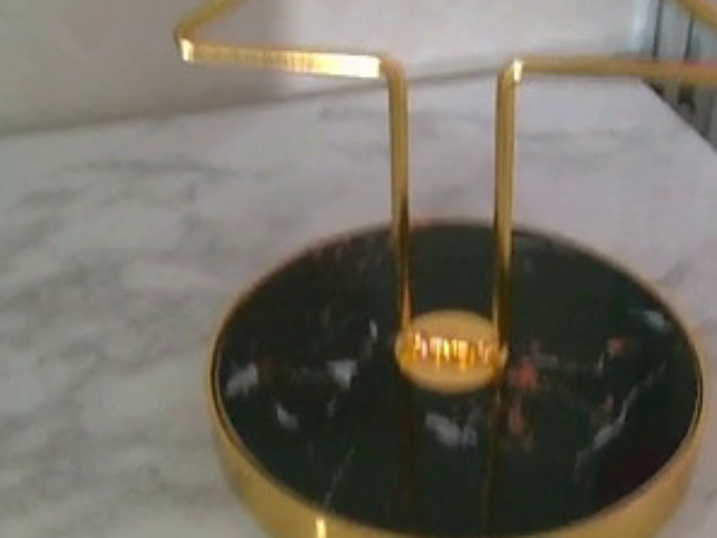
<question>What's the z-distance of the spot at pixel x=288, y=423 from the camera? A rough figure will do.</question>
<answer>28 cm</answer>
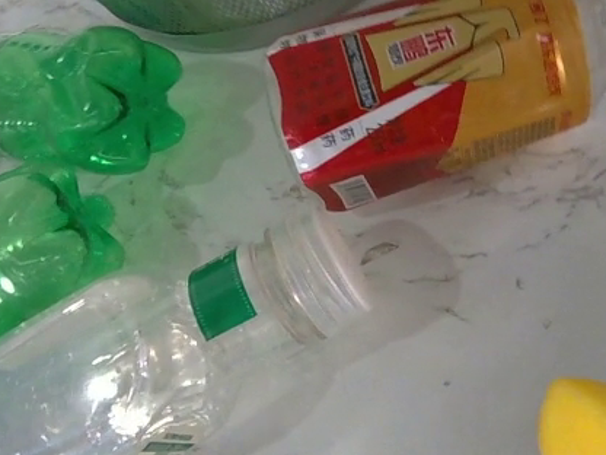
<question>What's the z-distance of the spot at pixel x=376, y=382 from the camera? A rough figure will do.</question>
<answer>20 cm</answer>
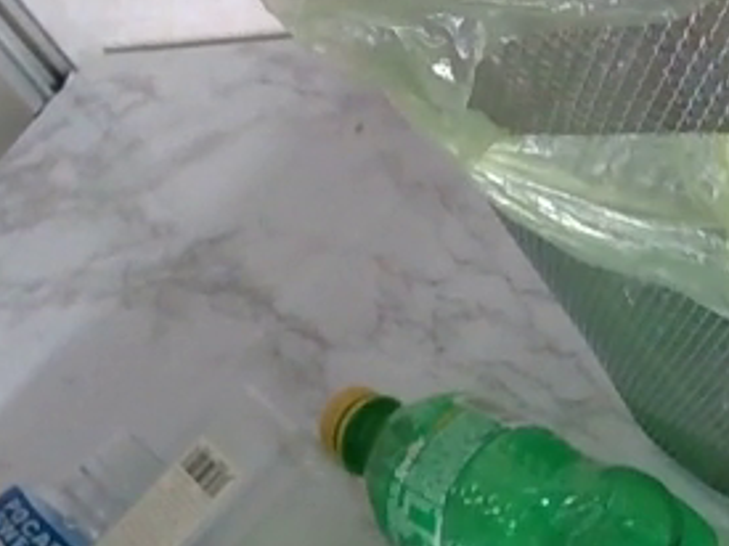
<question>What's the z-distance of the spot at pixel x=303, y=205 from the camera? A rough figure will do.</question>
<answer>59 cm</answer>
